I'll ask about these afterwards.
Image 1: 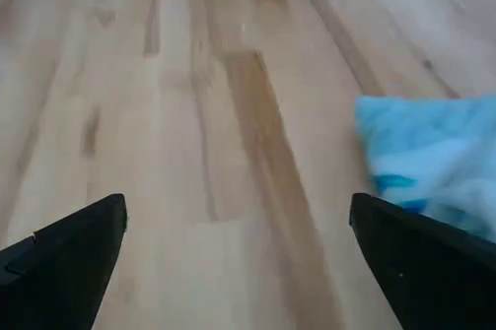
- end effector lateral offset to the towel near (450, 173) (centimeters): right by 13.7
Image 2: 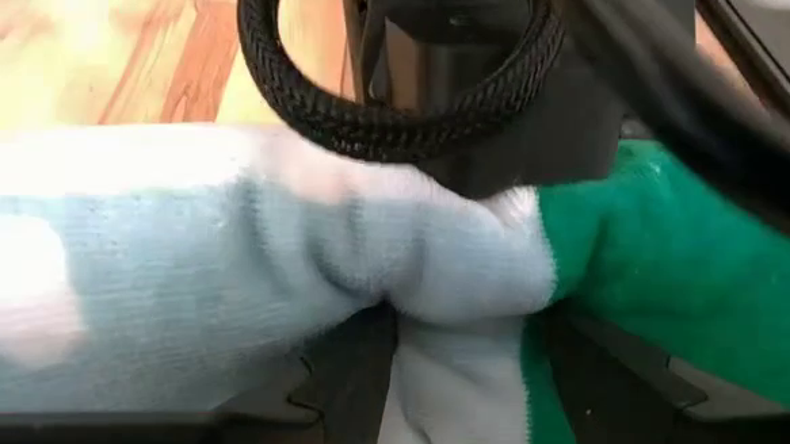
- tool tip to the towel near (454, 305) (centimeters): 2.0
